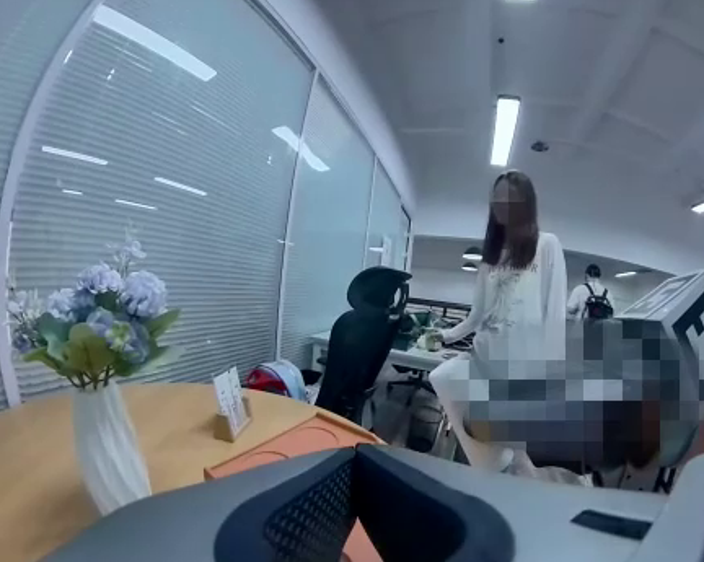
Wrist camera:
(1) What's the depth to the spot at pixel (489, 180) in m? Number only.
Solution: 3.51
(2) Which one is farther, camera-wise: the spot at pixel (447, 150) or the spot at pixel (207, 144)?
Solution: spot at pixel (447, 150)
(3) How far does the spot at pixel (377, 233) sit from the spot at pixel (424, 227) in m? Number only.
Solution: 1.74
